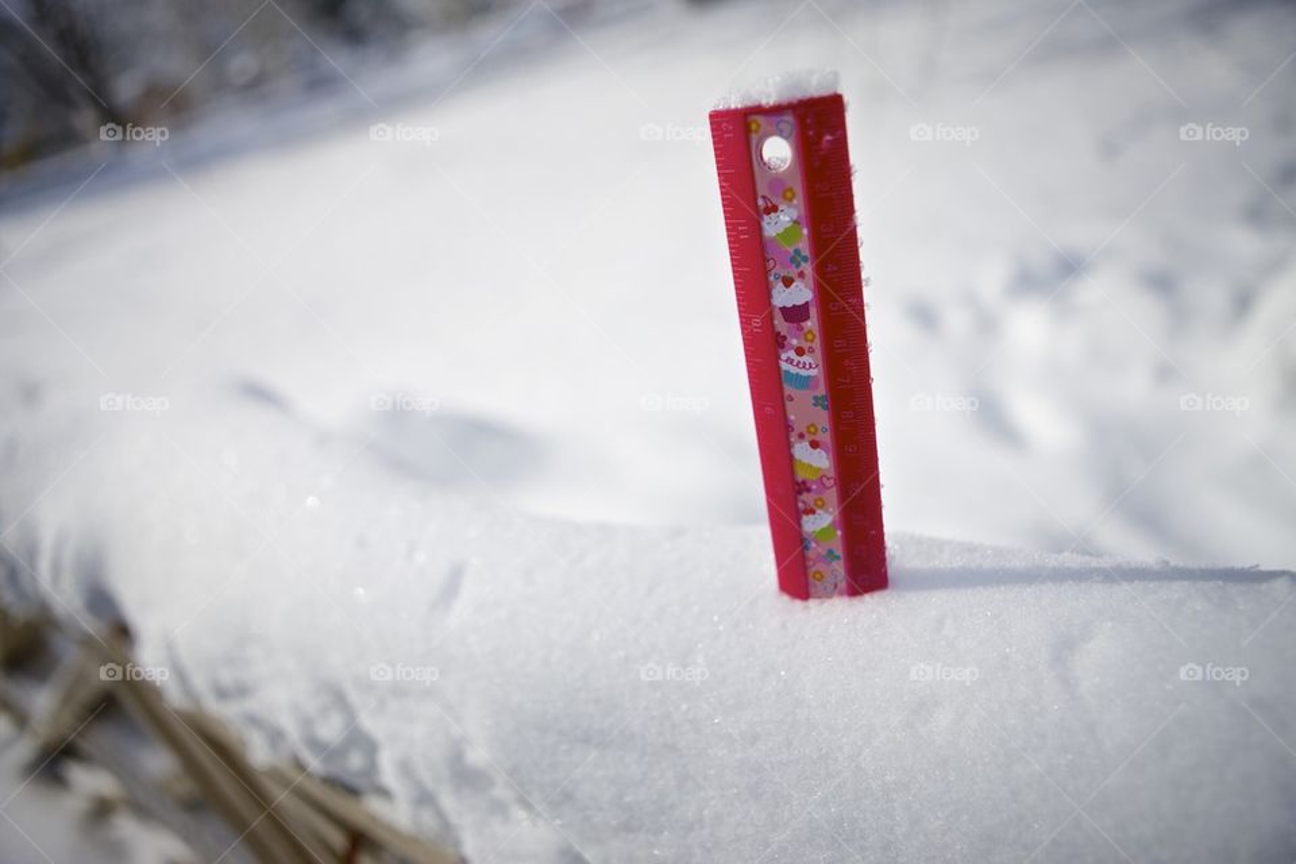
how far is it the surface at (x=637, y=604) to the red ruler at (x=803, y=340)
(1) 2.4 in
(2) 4.0 in
2
The red ruler at (x=803, y=340) is how far from the camera?
(1) 8.1 in
(2) 1.9 in
(3) 3.9 in
1
Would you say the surface at (x=506, y=606) sits under 5 in away from the camera?
(1) Yes
(2) No
2
Guess how far the surface at (x=637, y=604) is from the lens.
(1) 40.2 in
(2) 81.5 in
(3) 9.8 in
(4) 19.9 in
3
